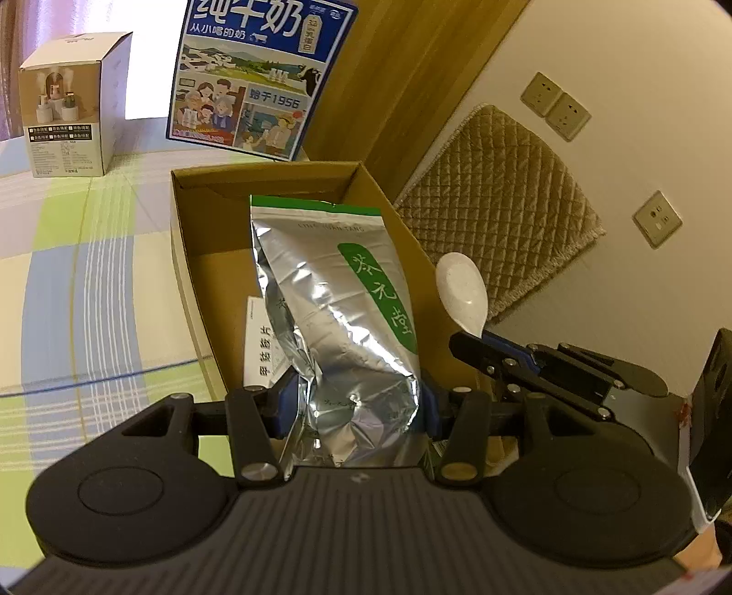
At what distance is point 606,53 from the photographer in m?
0.443

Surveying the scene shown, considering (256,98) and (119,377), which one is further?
(256,98)

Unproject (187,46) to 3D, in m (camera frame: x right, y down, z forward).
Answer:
(-0.235, -0.334, 0.333)

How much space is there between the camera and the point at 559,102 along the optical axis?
580 mm

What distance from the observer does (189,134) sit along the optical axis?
0.453 meters

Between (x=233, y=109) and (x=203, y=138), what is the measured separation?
0.241 ft

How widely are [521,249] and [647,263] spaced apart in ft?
0.950

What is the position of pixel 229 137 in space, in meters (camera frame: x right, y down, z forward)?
(-0.205, -0.243, 0.473)

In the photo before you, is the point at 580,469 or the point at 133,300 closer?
the point at 580,469

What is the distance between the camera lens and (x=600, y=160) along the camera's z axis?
0.545 meters

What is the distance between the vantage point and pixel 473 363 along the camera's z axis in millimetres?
206

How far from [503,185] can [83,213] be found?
786 millimetres

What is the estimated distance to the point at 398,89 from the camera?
0.677m

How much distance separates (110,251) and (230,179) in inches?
7.14

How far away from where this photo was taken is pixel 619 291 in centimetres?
57.1

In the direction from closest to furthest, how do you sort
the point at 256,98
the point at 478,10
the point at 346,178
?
1. the point at 346,178
2. the point at 256,98
3. the point at 478,10

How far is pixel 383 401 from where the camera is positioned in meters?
0.119
